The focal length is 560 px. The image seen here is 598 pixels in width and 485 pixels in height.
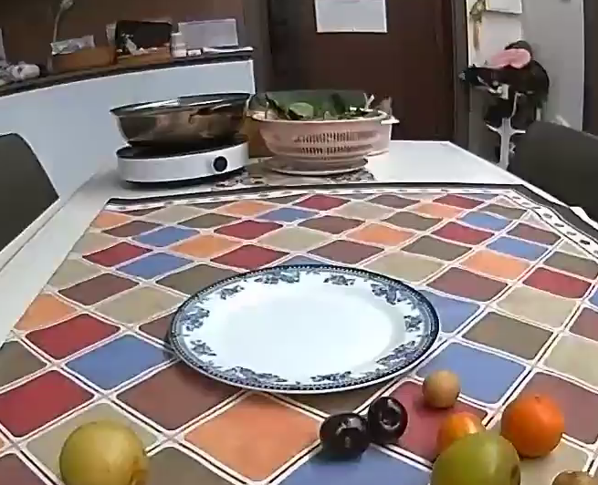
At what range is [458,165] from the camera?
1136 millimetres

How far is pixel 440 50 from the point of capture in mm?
2564

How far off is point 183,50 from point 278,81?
49.2 cm

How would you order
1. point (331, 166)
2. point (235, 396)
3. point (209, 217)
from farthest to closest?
point (331, 166) > point (209, 217) > point (235, 396)

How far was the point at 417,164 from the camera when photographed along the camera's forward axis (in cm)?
112.3

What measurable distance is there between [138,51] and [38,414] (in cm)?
206.7

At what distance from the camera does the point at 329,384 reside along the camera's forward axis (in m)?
0.362

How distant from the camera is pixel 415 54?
8.418ft

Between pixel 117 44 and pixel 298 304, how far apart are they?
2023mm

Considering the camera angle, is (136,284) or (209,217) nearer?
(136,284)

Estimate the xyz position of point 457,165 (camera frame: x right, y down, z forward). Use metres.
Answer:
(0.330, -0.169, 1.136)

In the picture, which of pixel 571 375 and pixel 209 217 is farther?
pixel 209 217

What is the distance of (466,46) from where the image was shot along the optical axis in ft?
7.866

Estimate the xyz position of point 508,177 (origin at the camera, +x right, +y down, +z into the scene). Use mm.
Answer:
(408, -141, 1048)

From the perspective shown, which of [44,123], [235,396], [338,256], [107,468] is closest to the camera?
[107,468]

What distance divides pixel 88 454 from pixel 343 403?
17.5 centimetres

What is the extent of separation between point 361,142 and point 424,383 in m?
0.687

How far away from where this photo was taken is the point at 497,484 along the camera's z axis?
0.239 metres

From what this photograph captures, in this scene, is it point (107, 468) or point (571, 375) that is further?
point (571, 375)

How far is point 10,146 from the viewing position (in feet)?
3.541

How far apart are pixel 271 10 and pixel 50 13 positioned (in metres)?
0.969

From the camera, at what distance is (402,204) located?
0.829 meters

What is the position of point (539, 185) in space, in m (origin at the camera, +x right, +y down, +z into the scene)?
(0.460, -0.127, 1.011)
